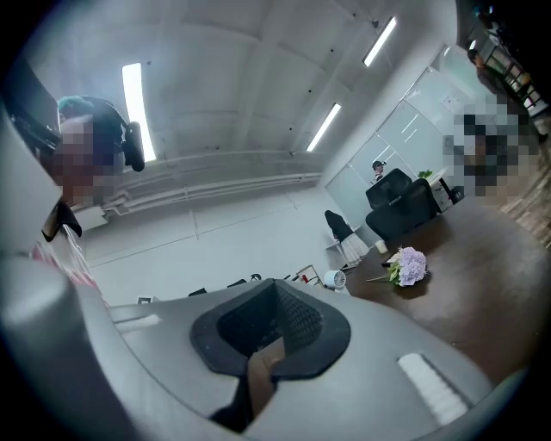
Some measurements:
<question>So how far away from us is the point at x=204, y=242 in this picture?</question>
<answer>2.24 m</answer>
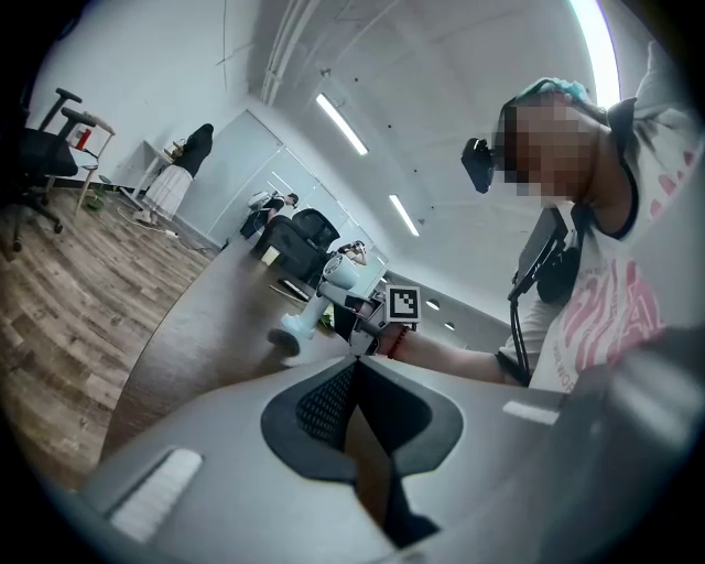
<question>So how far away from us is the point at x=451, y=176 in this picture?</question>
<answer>2.70 m</answer>
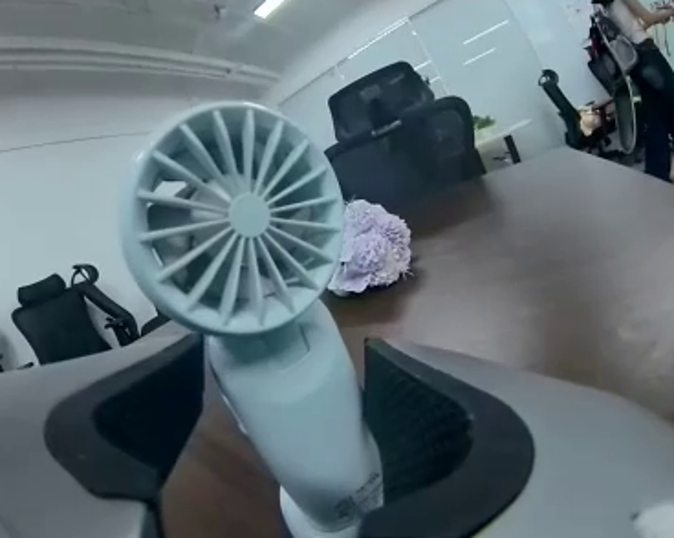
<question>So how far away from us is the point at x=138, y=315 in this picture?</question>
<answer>1.99 m</answer>
